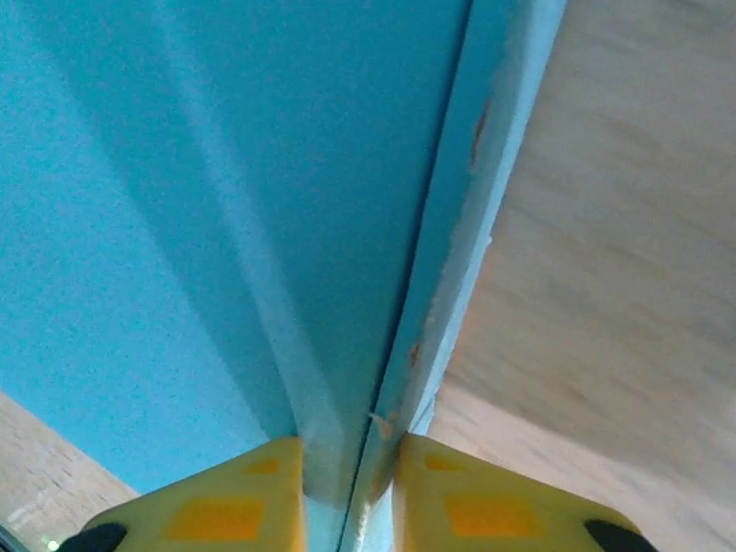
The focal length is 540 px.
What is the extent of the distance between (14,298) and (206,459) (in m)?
0.062

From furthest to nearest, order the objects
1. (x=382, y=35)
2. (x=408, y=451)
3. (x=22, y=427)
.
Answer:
(x=22, y=427)
(x=408, y=451)
(x=382, y=35)

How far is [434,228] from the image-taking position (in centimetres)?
7.1

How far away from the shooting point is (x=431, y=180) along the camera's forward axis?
68 millimetres

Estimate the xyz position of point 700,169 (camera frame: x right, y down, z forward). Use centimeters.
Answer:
(4.4, -1.4, 7.2)

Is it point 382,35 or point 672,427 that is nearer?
point 382,35

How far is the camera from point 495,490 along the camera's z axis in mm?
72

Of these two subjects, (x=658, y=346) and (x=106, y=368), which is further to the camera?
(x=106, y=368)

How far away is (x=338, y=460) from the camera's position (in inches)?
3.70

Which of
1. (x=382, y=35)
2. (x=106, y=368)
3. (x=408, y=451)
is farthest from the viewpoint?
(x=106, y=368)

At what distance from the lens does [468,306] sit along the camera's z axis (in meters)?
0.097

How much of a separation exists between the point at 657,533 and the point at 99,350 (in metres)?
0.116

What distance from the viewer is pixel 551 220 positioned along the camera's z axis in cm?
8.4

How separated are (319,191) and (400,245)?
0.56 inches

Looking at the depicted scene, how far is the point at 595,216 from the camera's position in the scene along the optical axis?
81mm

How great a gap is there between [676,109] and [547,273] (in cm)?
3.0

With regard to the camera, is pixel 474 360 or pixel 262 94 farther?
pixel 474 360

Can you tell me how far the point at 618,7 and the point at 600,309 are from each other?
43mm

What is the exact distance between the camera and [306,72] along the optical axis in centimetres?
7.1

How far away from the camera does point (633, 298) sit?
83 millimetres

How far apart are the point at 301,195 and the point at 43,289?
7.7 centimetres

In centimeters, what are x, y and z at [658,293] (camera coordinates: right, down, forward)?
(4.3, 0.3, 8.0)

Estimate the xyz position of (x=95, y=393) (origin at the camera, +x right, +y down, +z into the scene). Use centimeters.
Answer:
(-6.6, 2.8, 12.6)
